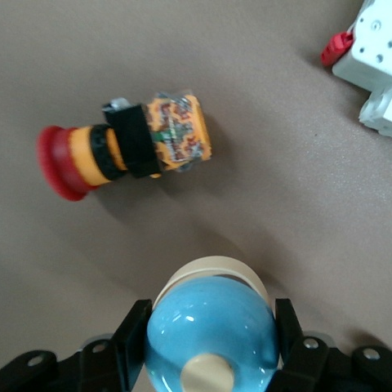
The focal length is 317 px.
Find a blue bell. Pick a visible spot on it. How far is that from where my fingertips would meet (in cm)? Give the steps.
Where the fingertips would meet: at (213, 312), depth ~ 16.4 cm
Blue bell: at (211, 326), depth ~ 11.8 cm
Ahead = object depth - fingertip depth = 11.8 - 16.4 = -4.6 cm
Right of the fingertips ~ 0.3 cm
Down from the fingertips ~ -1.1 cm
Distance = sqrt(ahead**2 + right**2 + down**2) = sqrt((-4.6)**2 + 0.3**2 + (-1.1)**2) = 4.7 cm
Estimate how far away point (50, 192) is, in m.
0.18
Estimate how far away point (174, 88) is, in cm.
16.6
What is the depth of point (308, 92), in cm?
16.1
